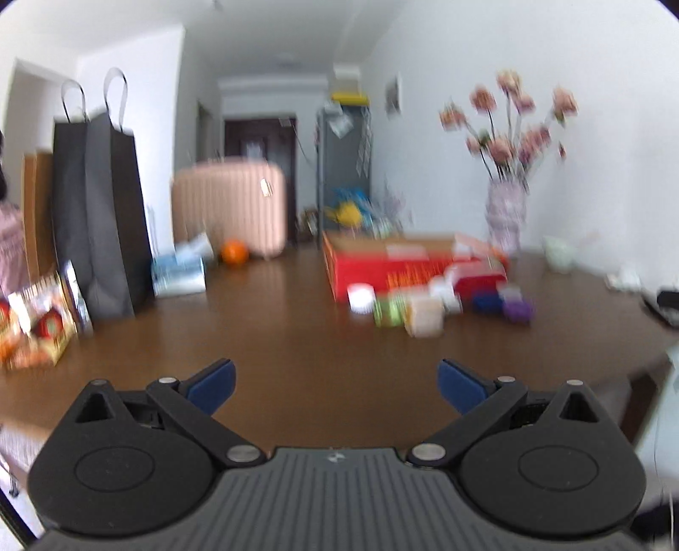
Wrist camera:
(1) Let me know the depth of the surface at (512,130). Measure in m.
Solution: Relative to the camera, the surface at (512,130) sits at a depth of 1.017 m.
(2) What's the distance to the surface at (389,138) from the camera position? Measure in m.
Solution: Looking through the camera, the surface at (389,138) is about 2.590 m away.
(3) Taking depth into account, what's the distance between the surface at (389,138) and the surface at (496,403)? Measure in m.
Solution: The segment joining the surface at (389,138) and the surface at (496,403) has a length of 2.869 m.
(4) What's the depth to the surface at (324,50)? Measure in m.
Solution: In this image, the depth of the surface at (324,50) is roughly 3.054 m.
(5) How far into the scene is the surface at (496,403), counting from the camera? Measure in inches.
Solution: The camera sees the surface at (496,403) at a depth of 3.0 in.
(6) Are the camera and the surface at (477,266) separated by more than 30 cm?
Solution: Yes
